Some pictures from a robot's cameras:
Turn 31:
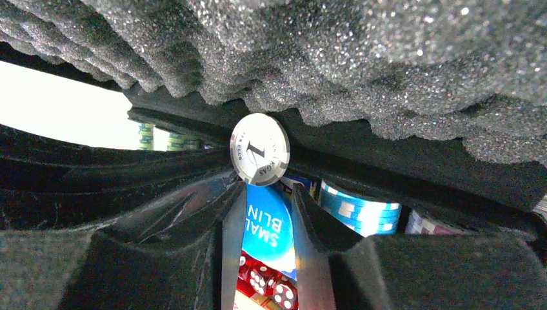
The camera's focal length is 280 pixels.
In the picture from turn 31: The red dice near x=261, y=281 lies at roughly 0.18 meters from the camera.
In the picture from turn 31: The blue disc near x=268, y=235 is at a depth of 0.16 meters.
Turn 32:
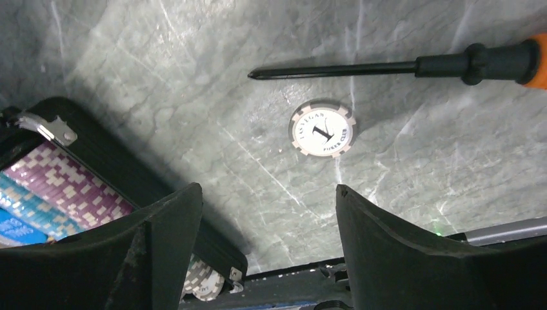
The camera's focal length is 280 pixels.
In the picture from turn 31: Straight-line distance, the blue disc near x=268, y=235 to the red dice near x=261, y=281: 0.04 meters.
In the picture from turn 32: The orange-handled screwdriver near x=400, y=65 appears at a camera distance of 0.13 meters.
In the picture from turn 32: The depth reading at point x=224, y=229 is 0.25 meters.
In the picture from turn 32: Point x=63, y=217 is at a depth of 0.20 meters.
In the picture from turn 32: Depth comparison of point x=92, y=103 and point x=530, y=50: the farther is point x=92, y=103.
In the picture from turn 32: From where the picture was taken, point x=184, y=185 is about 0.22 meters away.
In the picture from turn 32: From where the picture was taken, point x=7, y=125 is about 0.15 meters away.
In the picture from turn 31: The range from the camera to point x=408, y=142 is 0.11 meters.
